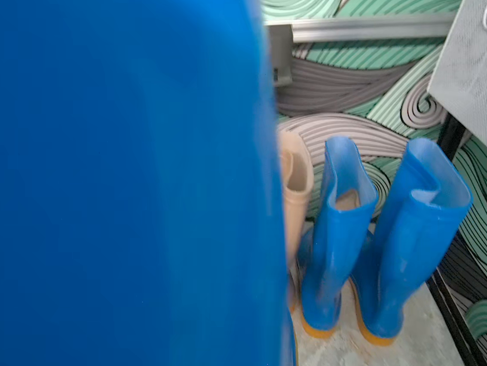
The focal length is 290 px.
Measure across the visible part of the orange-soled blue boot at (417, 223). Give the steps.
Physical span ≈ 28.6 cm
Opposite edges: (368, 339), (446, 157)
Span in the image = √((446 - 368)² + (339 - 157)²) = 198 px
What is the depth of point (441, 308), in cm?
54.6
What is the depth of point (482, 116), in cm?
38.9
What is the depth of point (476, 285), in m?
0.513
